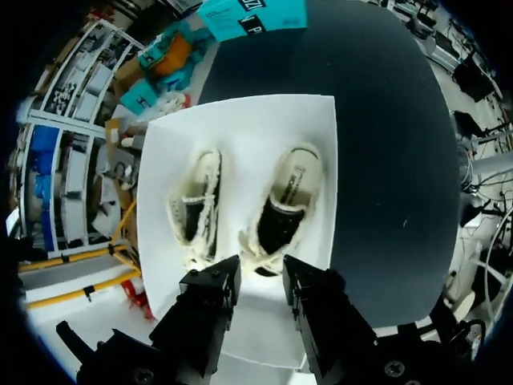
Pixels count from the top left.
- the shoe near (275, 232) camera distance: 24 centimetres
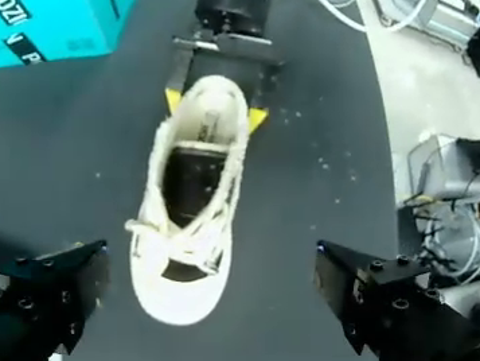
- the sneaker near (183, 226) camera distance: 24 centimetres
